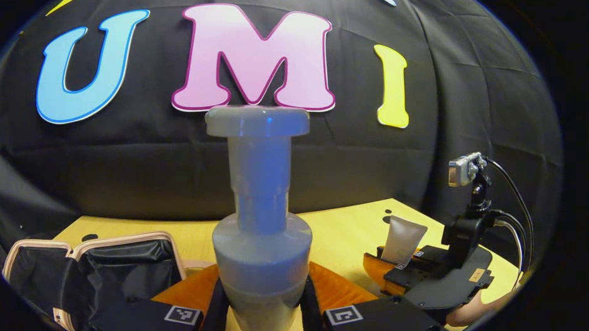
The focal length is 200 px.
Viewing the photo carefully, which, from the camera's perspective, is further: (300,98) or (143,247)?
(300,98)

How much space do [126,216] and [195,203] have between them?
0.228 metres

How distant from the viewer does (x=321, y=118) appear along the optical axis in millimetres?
466

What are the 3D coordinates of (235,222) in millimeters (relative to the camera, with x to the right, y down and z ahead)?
(-26, 29, 85)

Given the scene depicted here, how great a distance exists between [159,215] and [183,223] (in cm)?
7.2

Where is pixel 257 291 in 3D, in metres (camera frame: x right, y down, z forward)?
(-0.015, 0.065, 0.074)

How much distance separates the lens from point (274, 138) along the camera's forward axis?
0.219 ft

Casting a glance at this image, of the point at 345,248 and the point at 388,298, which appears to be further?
the point at 345,248

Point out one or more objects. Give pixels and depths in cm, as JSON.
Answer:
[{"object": "suitcase", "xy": [115, 265], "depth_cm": 22.6}]

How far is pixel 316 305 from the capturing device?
7.5 cm

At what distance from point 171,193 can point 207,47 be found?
0.381 meters

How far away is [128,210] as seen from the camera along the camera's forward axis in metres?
0.389

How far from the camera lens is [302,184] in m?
0.515

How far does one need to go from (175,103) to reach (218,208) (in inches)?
11.84

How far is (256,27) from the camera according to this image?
339 millimetres

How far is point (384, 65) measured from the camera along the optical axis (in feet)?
1.645

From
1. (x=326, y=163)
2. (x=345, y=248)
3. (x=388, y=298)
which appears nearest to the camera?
(x=388, y=298)

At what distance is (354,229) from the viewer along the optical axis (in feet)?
1.630
